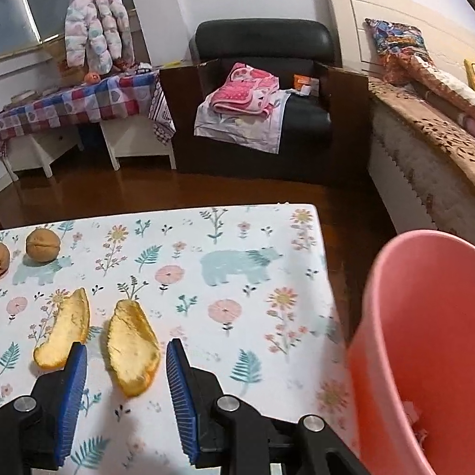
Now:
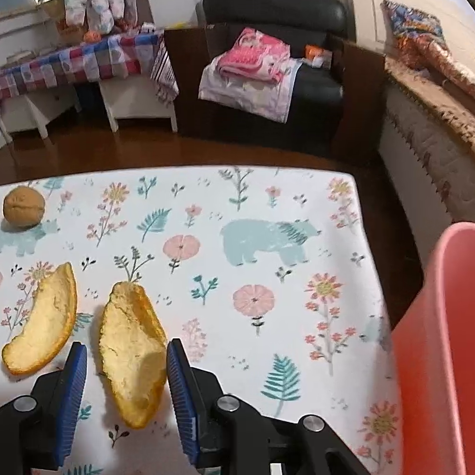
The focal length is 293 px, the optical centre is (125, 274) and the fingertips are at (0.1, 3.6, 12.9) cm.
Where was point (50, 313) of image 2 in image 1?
[69, 327]
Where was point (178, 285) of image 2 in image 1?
[166, 302]
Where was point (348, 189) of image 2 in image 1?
[309, 218]
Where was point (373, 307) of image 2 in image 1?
[323, 310]
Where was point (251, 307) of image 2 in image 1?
[222, 316]
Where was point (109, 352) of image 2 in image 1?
[115, 352]
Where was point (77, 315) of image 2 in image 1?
[90, 327]
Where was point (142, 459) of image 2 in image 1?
[140, 429]
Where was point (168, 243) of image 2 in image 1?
[159, 272]
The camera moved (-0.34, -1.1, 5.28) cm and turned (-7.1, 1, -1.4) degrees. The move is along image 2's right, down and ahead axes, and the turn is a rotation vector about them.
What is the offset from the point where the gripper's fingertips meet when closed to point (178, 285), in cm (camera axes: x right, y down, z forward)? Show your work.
Match in image 1: (166, 302)
Lens distortion: small
Without the rotation = (166, 302) rotated by (7.1, -1, 1.4) degrees = (160, 267)
Disparity in x = 160 − 178 = -18 px
Pixels from centre = 160 − 125 = 35 px
Depth = (focal length × move right − pixels from centre × move ahead) / disparity = (293 × (-0.34) − 35 × 5.28) / (-18) = (-99.62 − 184.8) / (-18) = -284.42 / (-18) = 15.8 cm
Right of the camera = (x − centre x) × depth / focal length = (178 − 125) × 15.8 / 293 = 2.9 cm
Down from the camera = (y − centre y) × depth / focal length = (285 − 274) × 15.8 / 293 = 0.6 cm
Offset = (right, down, depth) − fingertips = (2.9, 0.6, 15.8) − (0.1, 3.6, 12.9) = (2.8, -3.0, 2.9) cm
If I closed now, would that point be between the fingertips? no
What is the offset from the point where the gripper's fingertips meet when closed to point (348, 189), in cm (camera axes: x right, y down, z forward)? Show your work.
Match in image 1: (309, 218)
Lens distortion: too large to triangulate
Estimated depth ≈ 16.7 cm
Right of the camera ≈ 16.8 cm
Down from the camera ≈ -6.4 cm
Offset = (right, down, depth) − fingertips = (16.8, -6.4, 16.7) − (0.1, 3.6, 12.9) = (16.7, -10.0, 3.8) cm
If I closed now, would that point be between the fingertips? no
